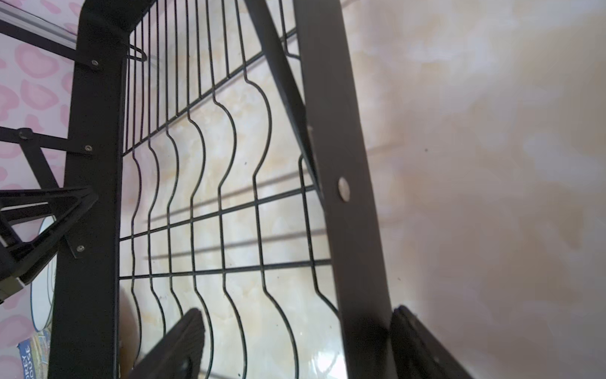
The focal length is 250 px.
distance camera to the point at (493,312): 11 cm
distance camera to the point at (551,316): 10 cm
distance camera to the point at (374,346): 8 cm
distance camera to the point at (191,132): 24 cm
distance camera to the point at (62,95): 58 cm
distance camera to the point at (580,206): 10 cm
